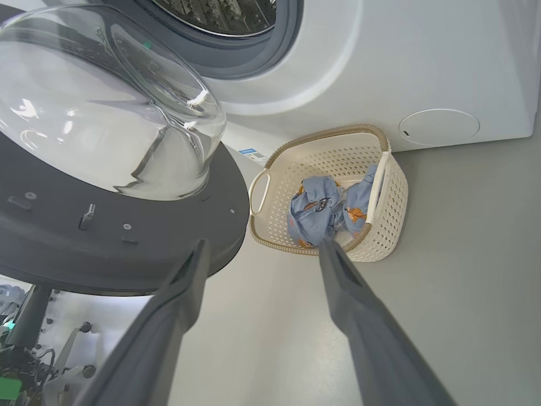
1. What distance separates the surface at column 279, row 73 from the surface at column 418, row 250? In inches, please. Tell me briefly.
13.7 inches or so.
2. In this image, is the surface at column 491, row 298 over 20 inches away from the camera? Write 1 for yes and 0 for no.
0
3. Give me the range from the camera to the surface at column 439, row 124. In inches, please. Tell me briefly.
15.7 inches or so.
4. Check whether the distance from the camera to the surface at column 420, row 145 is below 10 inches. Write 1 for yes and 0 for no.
0
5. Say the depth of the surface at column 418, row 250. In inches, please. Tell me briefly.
17.8 inches from the camera.
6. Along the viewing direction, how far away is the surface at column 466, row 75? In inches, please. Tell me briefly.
11.9 inches or so.
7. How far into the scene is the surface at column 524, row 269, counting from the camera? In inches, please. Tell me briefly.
Close to 14.0 inches.
